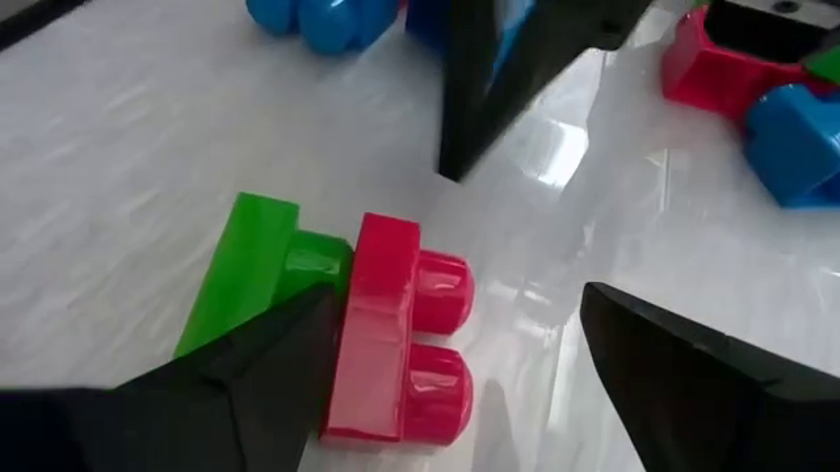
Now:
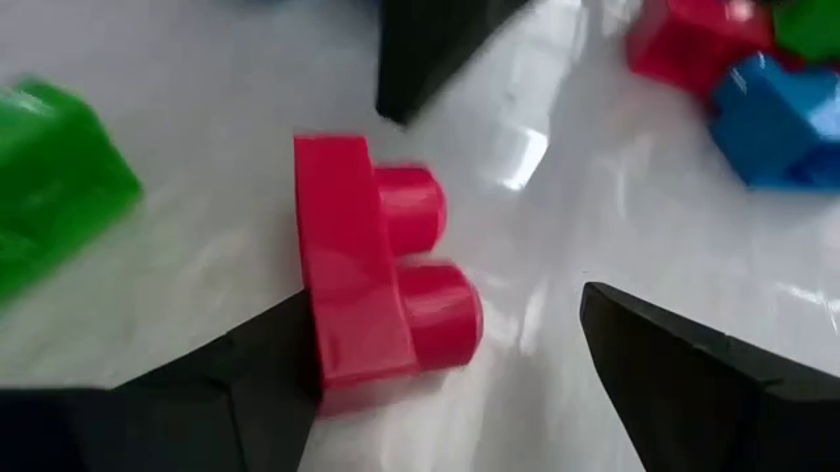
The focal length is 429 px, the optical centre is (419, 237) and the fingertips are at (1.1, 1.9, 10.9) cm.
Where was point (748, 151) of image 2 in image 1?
[781, 172]
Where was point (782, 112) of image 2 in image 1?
[810, 135]
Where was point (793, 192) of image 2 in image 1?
[829, 212]
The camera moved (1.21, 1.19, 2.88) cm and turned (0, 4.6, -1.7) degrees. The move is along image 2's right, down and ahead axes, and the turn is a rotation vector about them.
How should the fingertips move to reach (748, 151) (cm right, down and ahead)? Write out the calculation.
Match in image 1: (781, 172)
Lens distortion: small
Corrected for the turn = (781, 172) rotated by (0, -4.6, 1.7) degrees = (727, 186)
Disparity in y = 186 - 151 = 35 px
Pixels from centre = 186 - 237 = -51 px
Depth = (focal length * move down - pixels from centre * move ahead) / disparity = (429 * 1.19 - (-51) * 2.88) / 35 = (510.51 - (-146.88)) / 35 = 657.39 / 35 = 18.8 cm
Right of the camera: about 14.7 cm
Down from the camera: about -3.8 cm
Offset = (right, down, depth) - fingertips = (14.7, -3.8, 18.8) - (1.1, 1.9, 10.9) = (13.6, -5.7, 7.9) cm
Between the fingers? no
